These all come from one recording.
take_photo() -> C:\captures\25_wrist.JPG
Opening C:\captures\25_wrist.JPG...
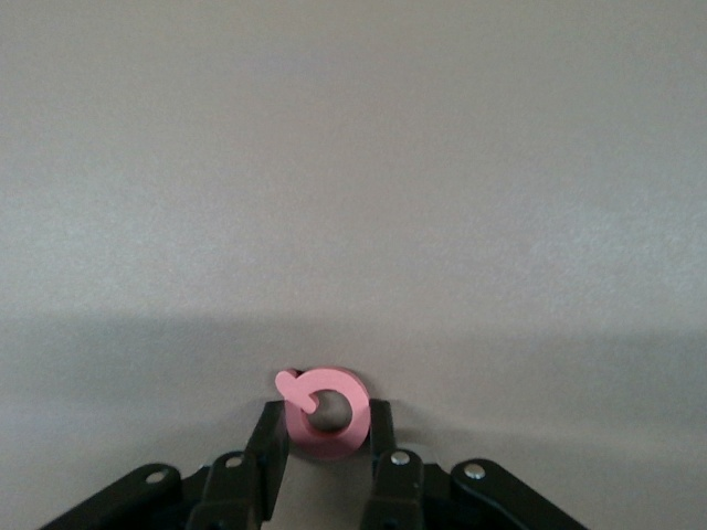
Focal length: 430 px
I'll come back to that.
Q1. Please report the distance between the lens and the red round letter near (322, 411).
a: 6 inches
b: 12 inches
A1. a

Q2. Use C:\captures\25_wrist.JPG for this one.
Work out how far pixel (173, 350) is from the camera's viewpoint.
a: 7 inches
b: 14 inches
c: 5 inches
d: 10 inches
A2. a

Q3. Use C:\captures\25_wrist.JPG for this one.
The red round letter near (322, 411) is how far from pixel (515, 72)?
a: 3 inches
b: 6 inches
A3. b

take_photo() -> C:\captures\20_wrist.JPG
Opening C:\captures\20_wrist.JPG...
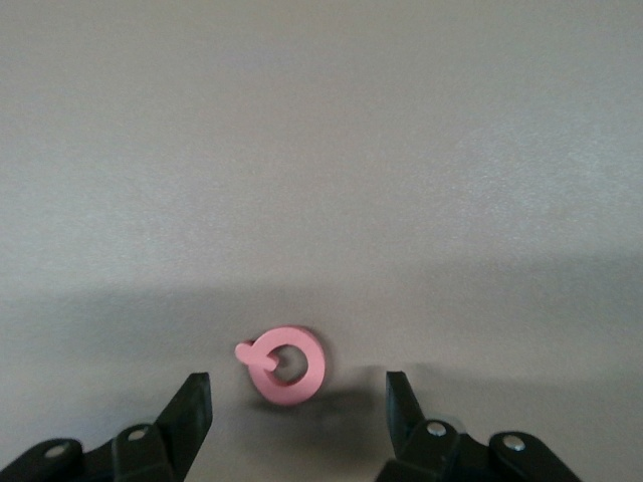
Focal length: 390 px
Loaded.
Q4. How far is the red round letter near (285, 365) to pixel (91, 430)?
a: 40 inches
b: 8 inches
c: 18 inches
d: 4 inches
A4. d

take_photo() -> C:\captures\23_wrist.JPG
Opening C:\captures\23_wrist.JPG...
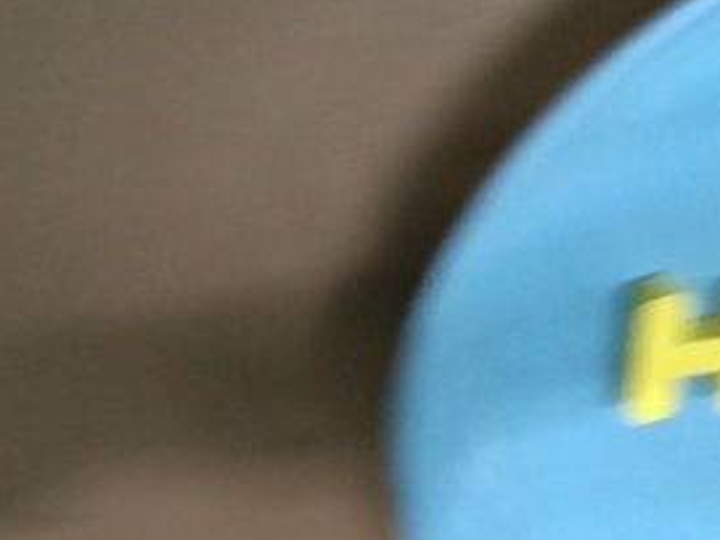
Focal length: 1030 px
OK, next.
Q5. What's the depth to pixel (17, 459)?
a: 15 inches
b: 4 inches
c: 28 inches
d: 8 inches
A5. d

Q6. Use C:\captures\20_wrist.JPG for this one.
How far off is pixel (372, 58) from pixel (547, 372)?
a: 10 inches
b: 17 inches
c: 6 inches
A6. c

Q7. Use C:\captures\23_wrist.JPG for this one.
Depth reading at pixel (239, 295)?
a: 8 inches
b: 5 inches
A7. a

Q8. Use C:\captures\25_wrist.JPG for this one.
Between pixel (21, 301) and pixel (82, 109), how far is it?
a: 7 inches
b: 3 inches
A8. b

